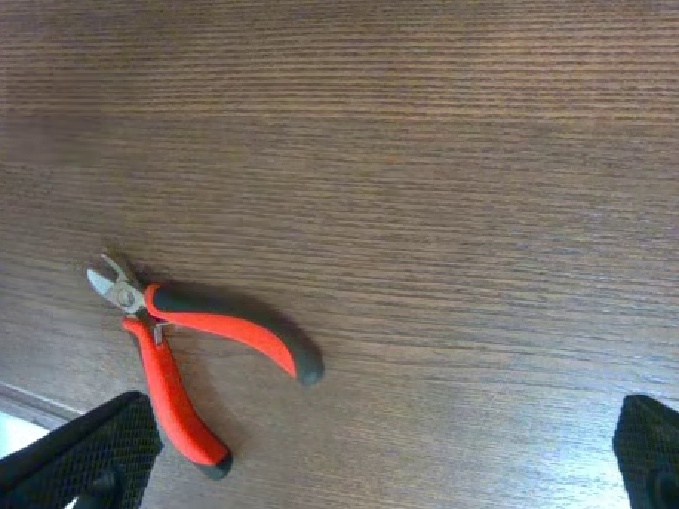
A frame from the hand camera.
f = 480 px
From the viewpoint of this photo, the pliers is 202 mm away.
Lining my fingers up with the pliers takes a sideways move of 97 mm left.
